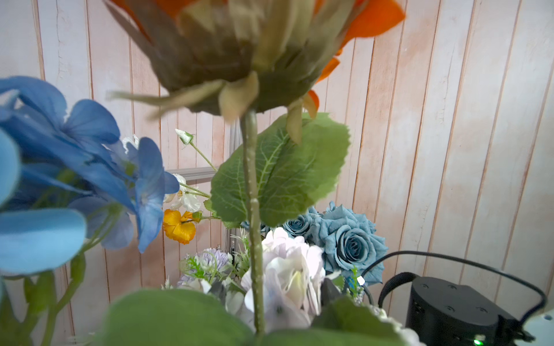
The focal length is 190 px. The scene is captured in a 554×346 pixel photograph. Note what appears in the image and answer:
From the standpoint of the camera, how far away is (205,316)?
0.232ft

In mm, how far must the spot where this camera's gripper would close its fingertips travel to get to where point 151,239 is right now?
64

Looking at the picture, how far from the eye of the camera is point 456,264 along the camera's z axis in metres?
0.51

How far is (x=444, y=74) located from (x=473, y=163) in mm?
220

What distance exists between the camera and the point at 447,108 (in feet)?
1.61

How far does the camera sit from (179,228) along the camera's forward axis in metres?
0.35

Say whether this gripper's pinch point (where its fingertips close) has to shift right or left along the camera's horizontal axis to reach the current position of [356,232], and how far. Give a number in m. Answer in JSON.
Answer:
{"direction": "right", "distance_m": 0.100}

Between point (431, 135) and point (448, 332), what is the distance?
49.7cm

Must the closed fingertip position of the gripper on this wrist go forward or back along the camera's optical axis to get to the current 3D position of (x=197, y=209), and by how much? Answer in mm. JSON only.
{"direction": "forward", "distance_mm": 246}

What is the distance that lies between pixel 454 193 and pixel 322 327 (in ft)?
2.00

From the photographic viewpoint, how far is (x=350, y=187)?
0.61 metres

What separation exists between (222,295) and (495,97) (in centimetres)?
68.7

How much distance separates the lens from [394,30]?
0.53 metres

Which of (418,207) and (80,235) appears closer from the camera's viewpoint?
(80,235)

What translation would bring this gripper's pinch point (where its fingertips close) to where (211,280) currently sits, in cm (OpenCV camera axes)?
(-4.8, 2.7, 6.6)

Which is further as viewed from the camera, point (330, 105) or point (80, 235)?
point (330, 105)

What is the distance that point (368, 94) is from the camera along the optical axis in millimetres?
567

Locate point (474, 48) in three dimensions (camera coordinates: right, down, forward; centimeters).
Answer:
(48.0, -28.7, 45.8)

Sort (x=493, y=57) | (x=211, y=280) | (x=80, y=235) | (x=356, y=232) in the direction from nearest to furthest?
(x=80, y=235) → (x=211, y=280) → (x=356, y=232) → (x=493, y=57)

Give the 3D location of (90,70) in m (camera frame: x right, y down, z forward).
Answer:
(-0.363, -0.204, 0.389)

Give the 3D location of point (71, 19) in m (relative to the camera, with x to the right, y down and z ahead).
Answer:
(-0.368, -0.274, 0.357)

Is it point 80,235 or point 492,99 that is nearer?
point 80,235

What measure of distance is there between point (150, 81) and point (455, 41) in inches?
29.78

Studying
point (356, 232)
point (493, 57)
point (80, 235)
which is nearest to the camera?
point (80, 235)

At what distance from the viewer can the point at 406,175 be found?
1.781ft

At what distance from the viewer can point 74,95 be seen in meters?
0.37

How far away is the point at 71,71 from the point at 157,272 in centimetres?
48.6
